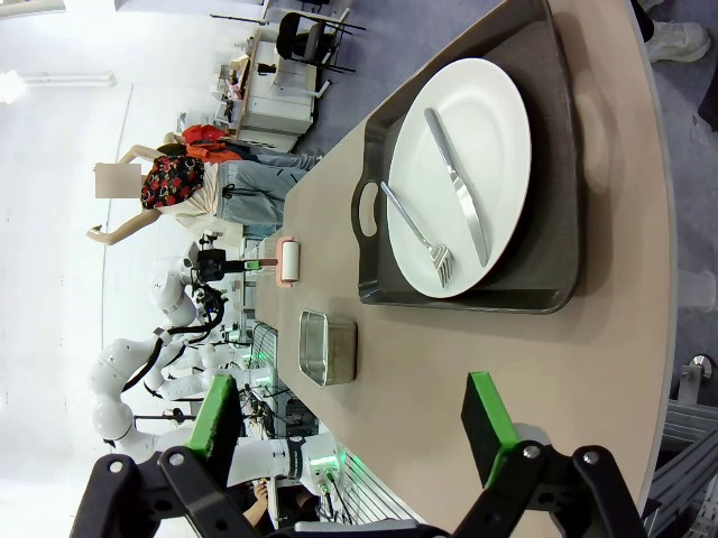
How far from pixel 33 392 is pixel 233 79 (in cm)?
429.1

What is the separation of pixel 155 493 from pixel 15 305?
512.0 cm

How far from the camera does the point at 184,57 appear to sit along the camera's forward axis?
393.7 centimetres

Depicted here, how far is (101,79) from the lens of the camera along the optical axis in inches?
141.18

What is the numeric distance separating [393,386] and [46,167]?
15.868 feet

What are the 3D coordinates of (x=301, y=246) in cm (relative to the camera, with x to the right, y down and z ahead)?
(-15.7, -7.8, 106.5)

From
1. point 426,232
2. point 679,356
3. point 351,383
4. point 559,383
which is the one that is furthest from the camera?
point 679,356

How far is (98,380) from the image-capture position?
81.0 cm

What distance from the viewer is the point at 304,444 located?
109.4 centimetres

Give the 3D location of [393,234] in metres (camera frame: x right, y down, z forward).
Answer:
(0.042, -0.052, 0.521)

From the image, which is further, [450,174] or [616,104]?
[450,174]

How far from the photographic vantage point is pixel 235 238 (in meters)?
3.61

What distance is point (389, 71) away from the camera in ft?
8.35

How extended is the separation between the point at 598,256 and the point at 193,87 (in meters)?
4.85

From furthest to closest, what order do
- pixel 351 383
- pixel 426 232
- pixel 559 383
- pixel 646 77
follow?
pixel 351 383
pixel 426 232
pixel 559 383
pixel 646 77

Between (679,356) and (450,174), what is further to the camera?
(679,356)

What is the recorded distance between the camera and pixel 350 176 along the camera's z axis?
2.457 ft

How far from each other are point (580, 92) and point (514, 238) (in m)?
0.14

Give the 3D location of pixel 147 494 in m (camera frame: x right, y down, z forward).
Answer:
(-0.055, 0.056, 0.083)

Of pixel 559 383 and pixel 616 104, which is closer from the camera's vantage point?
pixel 616 104

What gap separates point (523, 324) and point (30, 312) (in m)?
5.04

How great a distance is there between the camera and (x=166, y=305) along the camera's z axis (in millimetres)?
1054

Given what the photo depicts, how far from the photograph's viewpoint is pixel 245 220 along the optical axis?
1899mm
